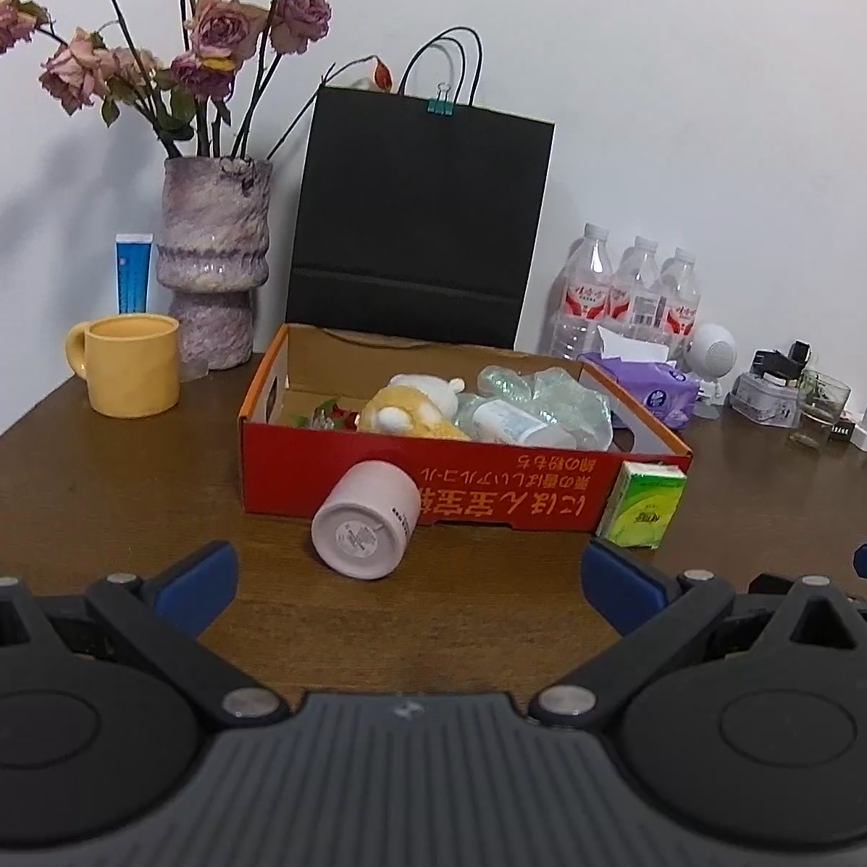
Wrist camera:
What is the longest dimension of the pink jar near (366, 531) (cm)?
7.3
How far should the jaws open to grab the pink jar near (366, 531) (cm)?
5.2
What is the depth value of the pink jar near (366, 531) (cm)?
30.2
